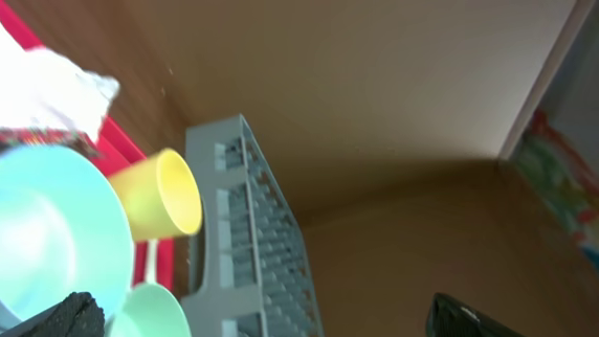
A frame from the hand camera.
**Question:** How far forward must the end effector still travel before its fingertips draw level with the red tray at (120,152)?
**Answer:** Around 28.0 cm.

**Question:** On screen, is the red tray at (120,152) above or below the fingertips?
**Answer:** Above.

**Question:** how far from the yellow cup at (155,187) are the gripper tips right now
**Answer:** Around 19.1 cm.

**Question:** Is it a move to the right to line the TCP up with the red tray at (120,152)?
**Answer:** No.

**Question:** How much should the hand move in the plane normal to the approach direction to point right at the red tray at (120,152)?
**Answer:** Left by 15.7 cm, then down by 5.5 cm.

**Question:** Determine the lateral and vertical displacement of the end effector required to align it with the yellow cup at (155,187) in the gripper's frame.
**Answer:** Left by 8.4 cm, then down by 4.3 cm.

